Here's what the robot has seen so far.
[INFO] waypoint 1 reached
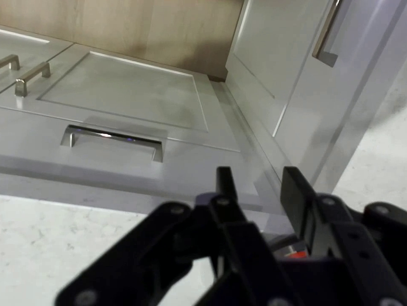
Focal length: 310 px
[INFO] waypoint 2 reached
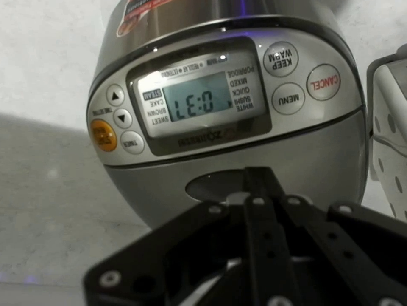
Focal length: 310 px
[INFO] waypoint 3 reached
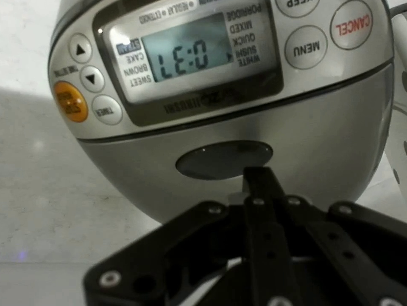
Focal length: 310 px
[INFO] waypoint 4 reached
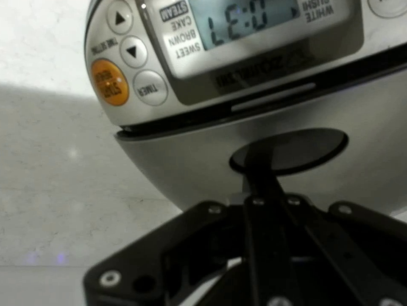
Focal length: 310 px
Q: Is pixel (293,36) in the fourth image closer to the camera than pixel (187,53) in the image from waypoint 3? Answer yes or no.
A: Yes.
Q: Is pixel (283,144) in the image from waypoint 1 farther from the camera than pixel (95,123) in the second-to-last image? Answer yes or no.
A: Yes.
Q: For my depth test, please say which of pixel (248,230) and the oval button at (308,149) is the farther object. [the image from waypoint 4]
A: The oval button at (308,149).
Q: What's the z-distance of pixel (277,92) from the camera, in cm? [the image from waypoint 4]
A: 14.4 centimetres.
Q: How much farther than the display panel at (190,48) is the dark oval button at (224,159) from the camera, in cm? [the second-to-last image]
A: 3.4 centimetres.
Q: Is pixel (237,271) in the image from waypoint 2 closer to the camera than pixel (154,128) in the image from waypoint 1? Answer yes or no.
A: Yes.
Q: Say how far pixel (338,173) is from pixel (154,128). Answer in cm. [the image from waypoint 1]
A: 34.1 centimetres.
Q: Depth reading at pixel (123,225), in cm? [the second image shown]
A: 78.7 centimetres.
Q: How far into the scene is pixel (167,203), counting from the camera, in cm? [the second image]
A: 25.1 centimetres.
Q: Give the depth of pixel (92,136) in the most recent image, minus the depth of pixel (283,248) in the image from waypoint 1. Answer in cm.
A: 18.5 centimetres.
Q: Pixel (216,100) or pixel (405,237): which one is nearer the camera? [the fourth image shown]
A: Pixel (405,237).
